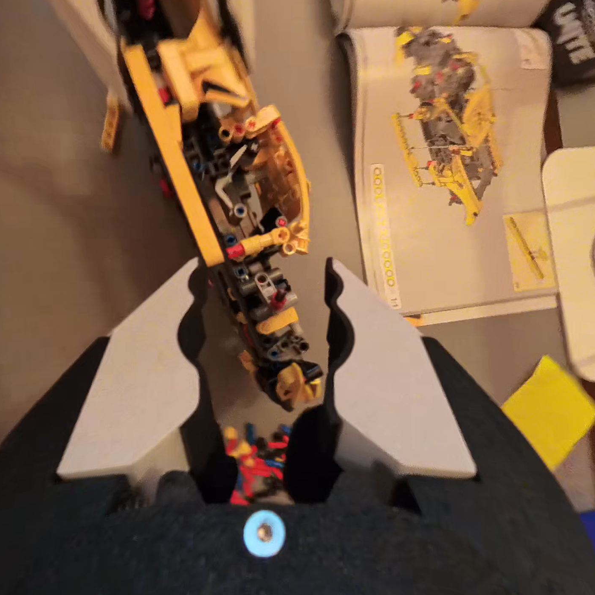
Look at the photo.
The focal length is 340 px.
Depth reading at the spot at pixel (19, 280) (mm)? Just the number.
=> 234
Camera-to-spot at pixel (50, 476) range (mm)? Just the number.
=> 57
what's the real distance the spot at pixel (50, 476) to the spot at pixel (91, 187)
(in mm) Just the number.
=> 252
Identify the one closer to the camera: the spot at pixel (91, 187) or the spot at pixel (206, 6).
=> spot at pixel (206, 6)
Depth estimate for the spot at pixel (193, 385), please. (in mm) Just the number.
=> 76
